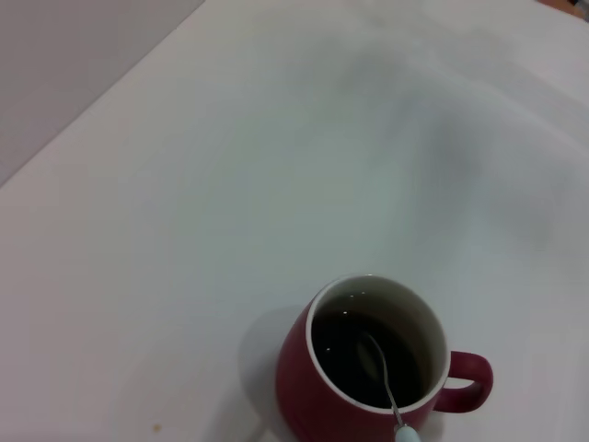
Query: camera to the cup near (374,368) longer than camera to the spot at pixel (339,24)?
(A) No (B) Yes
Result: A
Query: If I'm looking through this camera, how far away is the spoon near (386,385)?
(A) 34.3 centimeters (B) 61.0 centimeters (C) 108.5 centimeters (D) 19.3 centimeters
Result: A
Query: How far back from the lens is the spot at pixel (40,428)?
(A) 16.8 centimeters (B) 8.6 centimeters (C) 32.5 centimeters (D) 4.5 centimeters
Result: C
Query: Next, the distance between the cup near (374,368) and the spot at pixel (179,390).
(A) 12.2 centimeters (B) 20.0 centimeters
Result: A
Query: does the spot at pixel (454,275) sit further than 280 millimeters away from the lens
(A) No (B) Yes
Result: B
